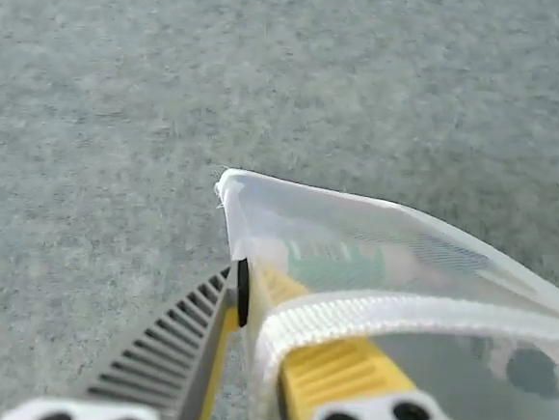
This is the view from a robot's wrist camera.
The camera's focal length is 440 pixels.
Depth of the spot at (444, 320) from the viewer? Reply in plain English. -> About 99 millimeters from the camera.
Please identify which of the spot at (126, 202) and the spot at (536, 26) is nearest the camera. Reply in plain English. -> The spot at (126, 202) is in front.
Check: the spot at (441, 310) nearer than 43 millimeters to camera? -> no
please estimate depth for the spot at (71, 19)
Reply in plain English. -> The camera is 335 millimeters from the spot at (71, 19).
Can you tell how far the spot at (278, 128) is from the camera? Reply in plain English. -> I'd say 327 millimeters.
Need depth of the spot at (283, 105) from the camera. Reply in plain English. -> Roughly 332 millimeters.
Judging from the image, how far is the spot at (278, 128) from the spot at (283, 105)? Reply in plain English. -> I get 20 millimeters.
